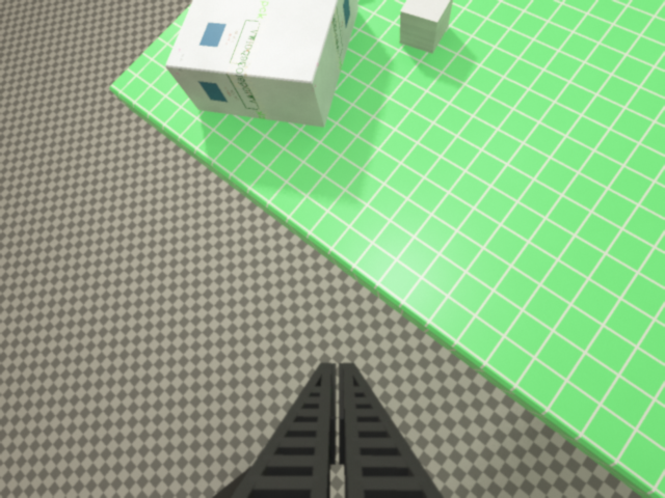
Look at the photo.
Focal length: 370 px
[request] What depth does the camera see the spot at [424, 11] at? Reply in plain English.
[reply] Along the camera's viewing axis, the spot at [424, 11] is 0.225 m out.
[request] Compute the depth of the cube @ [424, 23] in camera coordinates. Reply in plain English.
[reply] The cube @ [424, 23] has a depth from the camera of 0.226 m.
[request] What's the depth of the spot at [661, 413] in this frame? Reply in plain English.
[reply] The depth of the spot at [661, 413] is 0.171 m.
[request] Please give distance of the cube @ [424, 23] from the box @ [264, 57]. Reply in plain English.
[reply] The real-world distance between the cube @ [424, 23] and the box @ [264, 57] is approximately 0.101 m.
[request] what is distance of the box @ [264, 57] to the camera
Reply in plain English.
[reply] Along the camera's viewing axis, the box @ [264, 57] is 0.209 m out.
